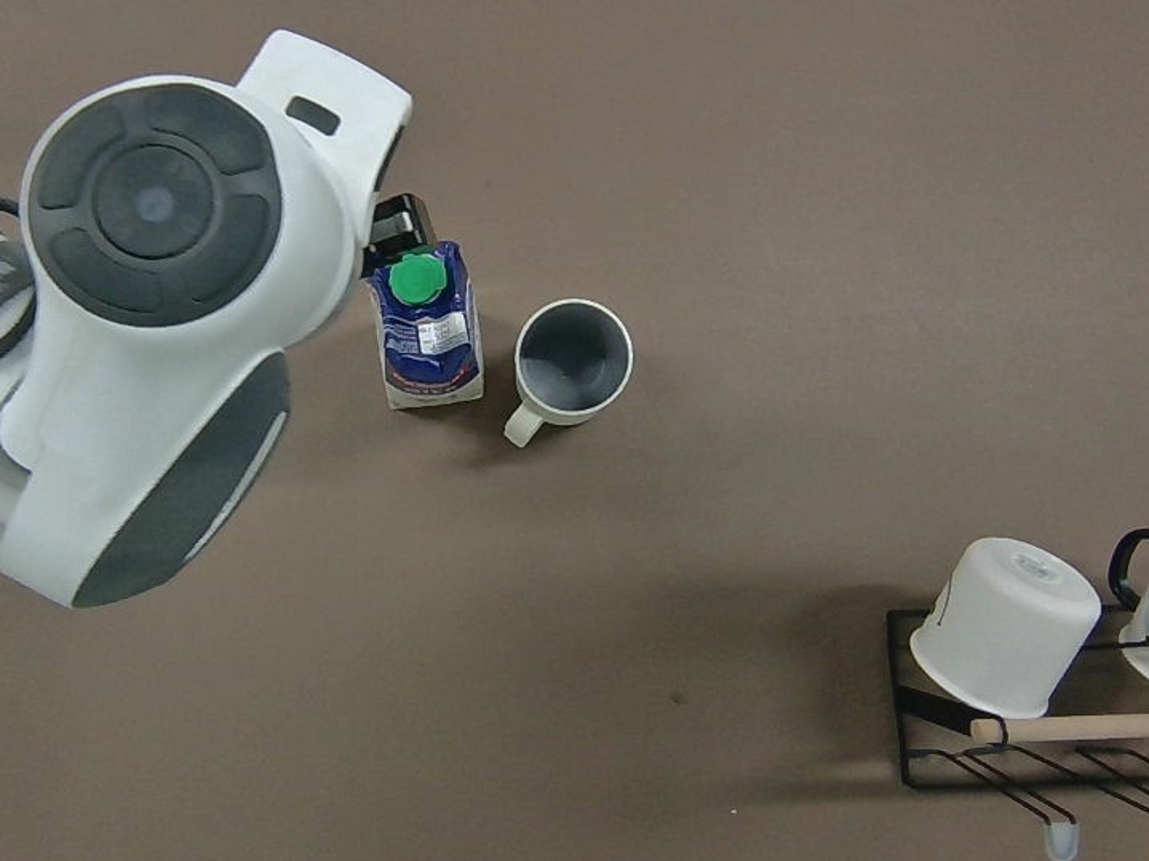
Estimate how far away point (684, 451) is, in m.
0.85
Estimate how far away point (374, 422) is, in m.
0.85
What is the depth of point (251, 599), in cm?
84.4
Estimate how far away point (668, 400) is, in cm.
85.7
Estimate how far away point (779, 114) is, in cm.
88.3
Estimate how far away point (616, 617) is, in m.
0.84
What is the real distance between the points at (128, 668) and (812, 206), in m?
0.65
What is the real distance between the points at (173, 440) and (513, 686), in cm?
55.4
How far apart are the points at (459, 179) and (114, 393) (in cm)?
60.2
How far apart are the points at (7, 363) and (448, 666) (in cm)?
56.0
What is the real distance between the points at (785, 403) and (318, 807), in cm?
47.3
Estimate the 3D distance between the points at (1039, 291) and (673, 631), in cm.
40.0
